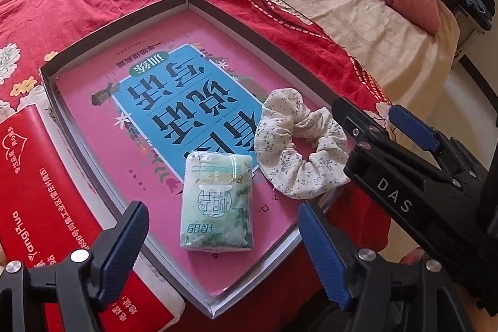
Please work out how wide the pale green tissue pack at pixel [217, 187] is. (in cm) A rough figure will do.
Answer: Just about 5 centimetres.
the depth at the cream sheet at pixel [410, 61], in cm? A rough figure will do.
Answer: Roughly 34 centimetres from the viewpoint.
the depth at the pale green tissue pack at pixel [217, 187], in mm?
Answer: 178 millimetres or so.
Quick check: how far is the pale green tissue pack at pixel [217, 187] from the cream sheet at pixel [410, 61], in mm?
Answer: I get 402 millimetres.
